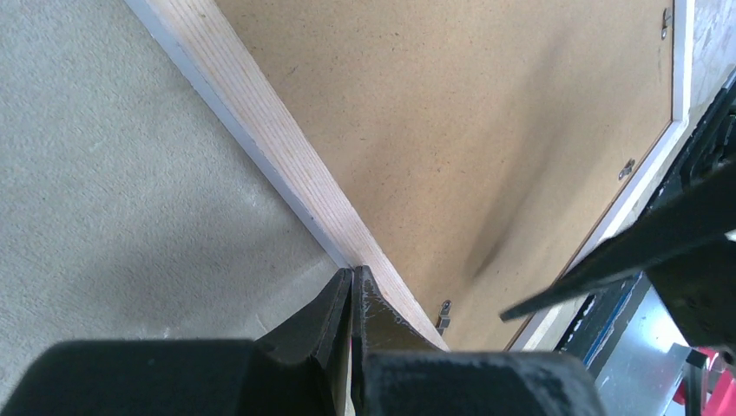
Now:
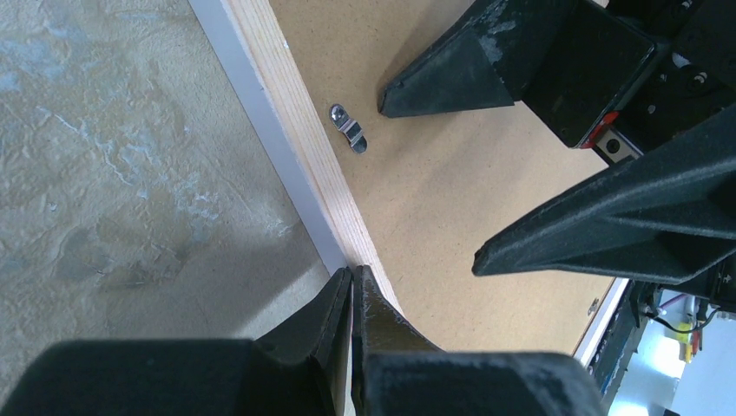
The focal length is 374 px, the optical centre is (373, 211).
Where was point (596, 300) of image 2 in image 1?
[632, 163]
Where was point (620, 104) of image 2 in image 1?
out of view
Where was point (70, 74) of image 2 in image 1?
out of view
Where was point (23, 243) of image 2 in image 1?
out of view
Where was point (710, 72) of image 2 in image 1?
out of view
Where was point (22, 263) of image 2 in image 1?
out of view
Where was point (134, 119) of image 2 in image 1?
out of view
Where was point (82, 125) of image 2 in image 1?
out of view
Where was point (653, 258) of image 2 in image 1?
moved
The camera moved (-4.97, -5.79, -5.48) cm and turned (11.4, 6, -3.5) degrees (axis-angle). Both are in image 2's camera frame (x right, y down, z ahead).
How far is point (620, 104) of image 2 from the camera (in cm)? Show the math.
Match in image 1: out of view, so can't triangulate
Depth by eye ≈ 14.6 cm
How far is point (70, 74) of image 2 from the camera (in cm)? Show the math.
Match in image 1: out of view, so can't triangulate
Depth by eye ≈ 9.8 cm
